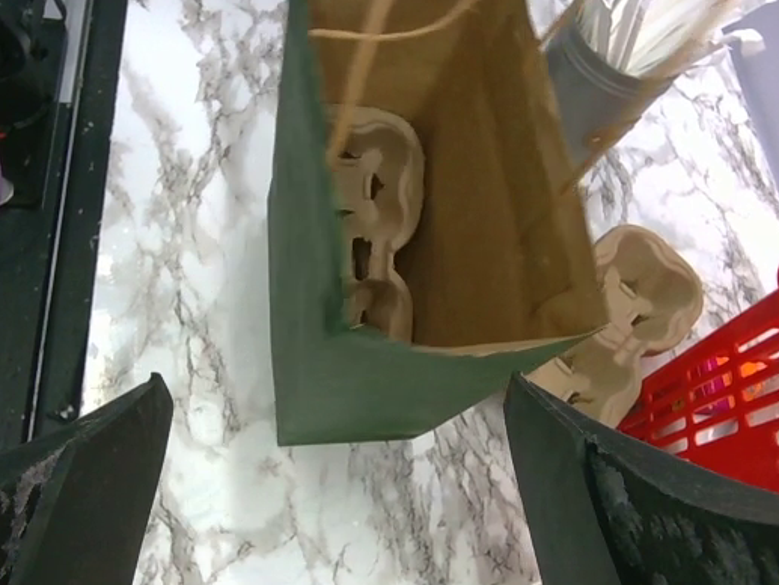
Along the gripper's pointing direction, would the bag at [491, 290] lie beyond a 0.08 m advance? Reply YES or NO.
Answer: YES.
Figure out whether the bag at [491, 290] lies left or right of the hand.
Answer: right
